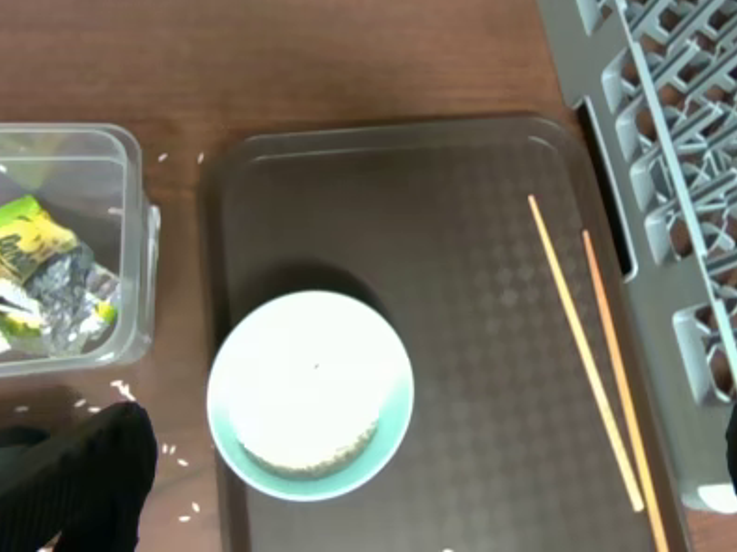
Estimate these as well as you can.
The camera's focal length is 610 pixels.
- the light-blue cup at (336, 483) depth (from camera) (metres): 0.352
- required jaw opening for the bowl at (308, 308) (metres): 0.120
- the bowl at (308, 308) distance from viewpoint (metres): 0.379
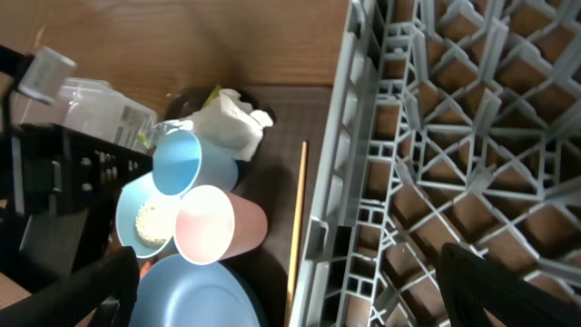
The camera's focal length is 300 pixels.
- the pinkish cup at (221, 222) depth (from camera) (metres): 0.308
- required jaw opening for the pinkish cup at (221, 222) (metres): 0.067
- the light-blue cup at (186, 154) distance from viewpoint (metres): 0.354
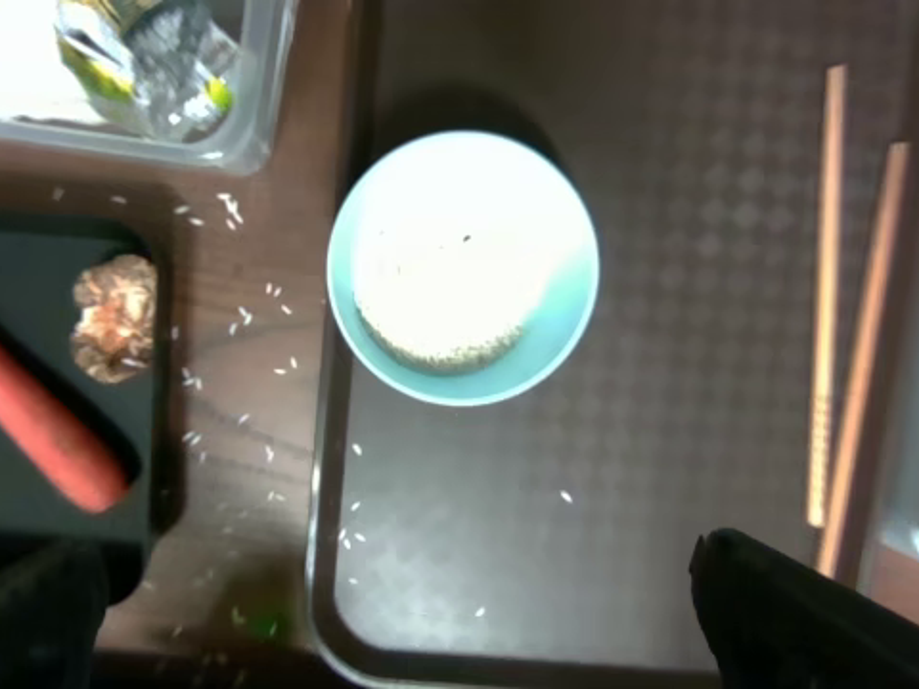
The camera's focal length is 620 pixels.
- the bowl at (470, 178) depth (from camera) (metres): 0.286
